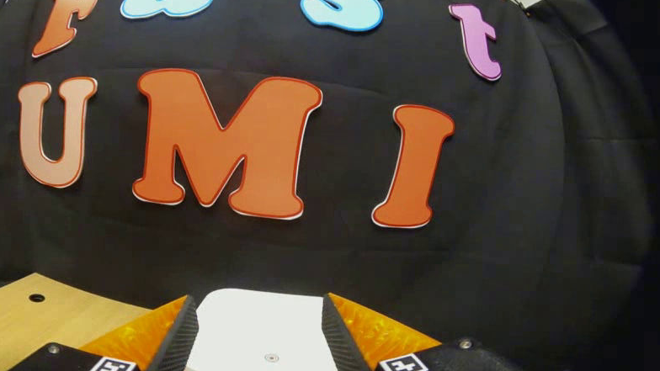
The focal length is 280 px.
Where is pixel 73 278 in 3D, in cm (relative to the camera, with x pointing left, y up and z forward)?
(67.8, -31.2, 44.1)

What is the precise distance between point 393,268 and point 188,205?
0.485 meters

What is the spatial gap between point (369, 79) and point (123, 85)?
50.4 cm

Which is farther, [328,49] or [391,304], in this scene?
[391,304]

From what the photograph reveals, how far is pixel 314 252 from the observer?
55.6 cm

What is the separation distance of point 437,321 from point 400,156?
0.576 meters

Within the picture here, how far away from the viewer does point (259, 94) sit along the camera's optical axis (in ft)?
1.513

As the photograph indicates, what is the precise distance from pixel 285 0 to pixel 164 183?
513 mm

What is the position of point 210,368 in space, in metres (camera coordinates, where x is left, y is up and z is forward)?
(0.087, -0.184, 0.165)

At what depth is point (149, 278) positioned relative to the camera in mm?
491

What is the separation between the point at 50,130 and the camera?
349 millimetres

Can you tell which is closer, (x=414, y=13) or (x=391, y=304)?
(x=414, y=13)

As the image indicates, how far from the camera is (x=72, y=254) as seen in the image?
43.0 centimetres

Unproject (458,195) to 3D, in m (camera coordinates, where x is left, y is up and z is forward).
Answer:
(-0.313, -0.027, 0.593)

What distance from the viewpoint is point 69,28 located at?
297 mm

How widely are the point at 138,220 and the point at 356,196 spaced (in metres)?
0.467

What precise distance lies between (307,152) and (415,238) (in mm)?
331

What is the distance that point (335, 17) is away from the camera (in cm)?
46.5

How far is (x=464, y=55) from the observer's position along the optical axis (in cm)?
54.0

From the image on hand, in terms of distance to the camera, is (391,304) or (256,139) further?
(391,304)

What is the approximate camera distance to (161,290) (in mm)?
504
